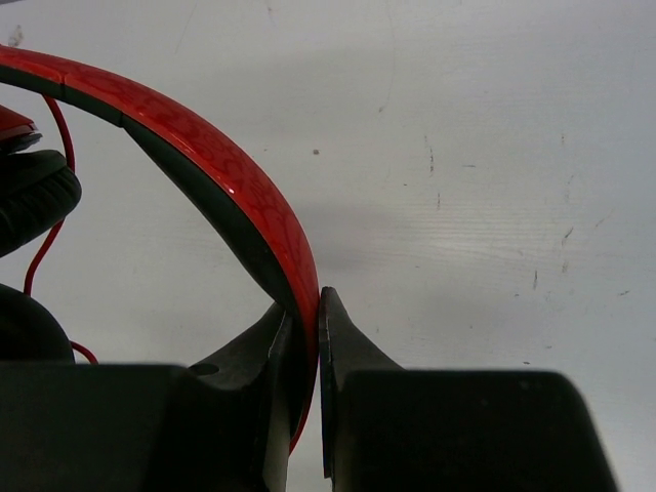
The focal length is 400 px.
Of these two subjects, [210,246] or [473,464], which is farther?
[210,246]

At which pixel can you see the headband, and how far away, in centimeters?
(226, 174), 10.1 centimeters

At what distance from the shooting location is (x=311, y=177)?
39.7 centimetres

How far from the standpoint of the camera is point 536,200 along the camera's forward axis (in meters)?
0.332

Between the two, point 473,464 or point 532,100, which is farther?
point 532,100

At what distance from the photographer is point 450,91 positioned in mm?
356

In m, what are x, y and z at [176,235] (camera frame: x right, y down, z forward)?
(-0.169, -0.019, 0.448)

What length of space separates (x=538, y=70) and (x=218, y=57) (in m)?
0.318

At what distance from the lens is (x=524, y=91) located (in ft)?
1.105

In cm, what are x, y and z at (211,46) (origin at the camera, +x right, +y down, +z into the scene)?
(-12.8, -22.6, 43.7)

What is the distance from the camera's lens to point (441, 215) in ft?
1.170

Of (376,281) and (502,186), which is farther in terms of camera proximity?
(376,281)

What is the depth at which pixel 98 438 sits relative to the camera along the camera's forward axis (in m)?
0.030

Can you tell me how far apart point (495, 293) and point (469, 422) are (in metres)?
0.337

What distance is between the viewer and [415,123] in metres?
0.365

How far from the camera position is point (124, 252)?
1.547 feet

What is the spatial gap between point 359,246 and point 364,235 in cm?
1.2

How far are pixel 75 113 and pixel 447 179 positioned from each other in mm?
462
